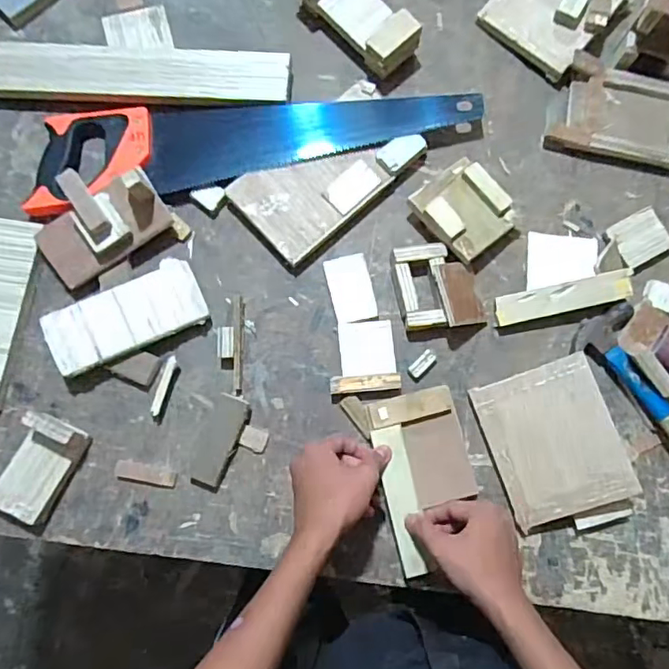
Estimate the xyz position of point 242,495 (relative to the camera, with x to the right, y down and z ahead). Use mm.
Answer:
(-99, 175, 620)

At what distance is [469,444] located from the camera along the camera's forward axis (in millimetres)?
631

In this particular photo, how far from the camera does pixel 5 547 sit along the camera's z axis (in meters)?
1.435

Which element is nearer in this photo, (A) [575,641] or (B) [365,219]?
(B) [365,219]

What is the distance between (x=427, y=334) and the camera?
2.091ft

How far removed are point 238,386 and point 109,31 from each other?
1.525ft

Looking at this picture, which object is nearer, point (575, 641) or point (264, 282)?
point (264, 282)

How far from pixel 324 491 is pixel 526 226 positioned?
0.400m

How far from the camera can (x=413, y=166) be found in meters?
0.694

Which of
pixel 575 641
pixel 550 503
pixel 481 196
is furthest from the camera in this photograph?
pixel 575 641

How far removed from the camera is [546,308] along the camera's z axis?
0.641 meters

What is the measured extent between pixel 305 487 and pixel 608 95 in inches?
23.59

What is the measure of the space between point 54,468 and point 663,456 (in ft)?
2.200

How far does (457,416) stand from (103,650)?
1.186 meters

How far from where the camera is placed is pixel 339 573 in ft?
1.997

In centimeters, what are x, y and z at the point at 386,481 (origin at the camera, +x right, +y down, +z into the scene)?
(5.6, 15.6, 59.2)

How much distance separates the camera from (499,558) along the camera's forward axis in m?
0.508

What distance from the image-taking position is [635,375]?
2.026ft

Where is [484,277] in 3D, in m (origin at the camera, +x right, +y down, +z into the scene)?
(0.177, -0.067, 0.659)

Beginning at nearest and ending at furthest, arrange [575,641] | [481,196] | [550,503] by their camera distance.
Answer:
[550,503]
[481,196]
[575,641]

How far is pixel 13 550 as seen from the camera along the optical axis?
1.443 metres

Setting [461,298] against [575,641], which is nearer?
[461,298]

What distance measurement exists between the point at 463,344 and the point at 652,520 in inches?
11.33
